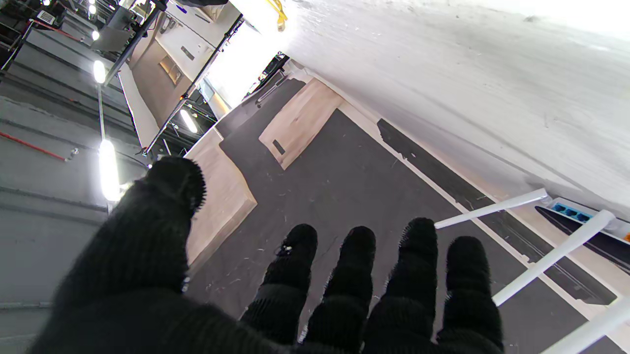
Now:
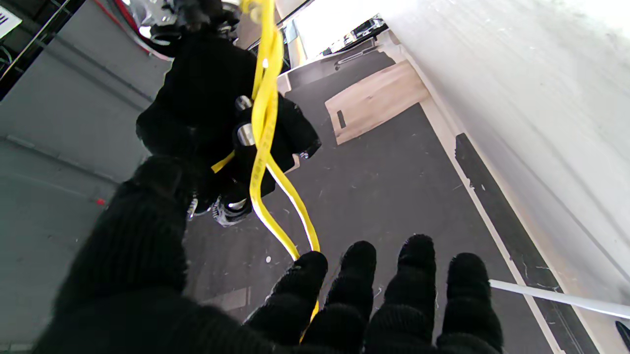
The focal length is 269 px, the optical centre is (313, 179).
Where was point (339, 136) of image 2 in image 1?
[283, 162]
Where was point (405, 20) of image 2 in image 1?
[295, 45]
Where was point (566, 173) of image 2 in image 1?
[449, 113]
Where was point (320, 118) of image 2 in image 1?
[259, 153]
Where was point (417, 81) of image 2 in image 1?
[329, 91]
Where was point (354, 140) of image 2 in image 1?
[297, 160]
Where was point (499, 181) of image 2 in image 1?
[422, 144]
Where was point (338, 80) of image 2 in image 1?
[263, 115]
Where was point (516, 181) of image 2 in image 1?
[430, 138]
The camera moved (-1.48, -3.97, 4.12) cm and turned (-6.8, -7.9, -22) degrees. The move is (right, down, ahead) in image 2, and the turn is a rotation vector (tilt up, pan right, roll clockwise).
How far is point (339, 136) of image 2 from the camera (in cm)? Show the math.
Same point in image 1: (283, 162)
Lens distortion: small
Corrected for the turn = (283, 162) rotated by (6.8, 7.9, 22) degrees = (334, 127)
Disparity in y = 127 - 136 = -9 px, too small to triangulate
Depth ≈ 88.5 cm
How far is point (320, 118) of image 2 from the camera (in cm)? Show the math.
Same point in image 1: (259, 153)
Lens distortion: small
Corrected for the turn = (259, 153) rotated by (6.8, 7.9, 22) degrees = (315, 110)
Disparity in y = 110 - 118 = -8 px, too small to triangulate
Depth ≈ 97.8 cm
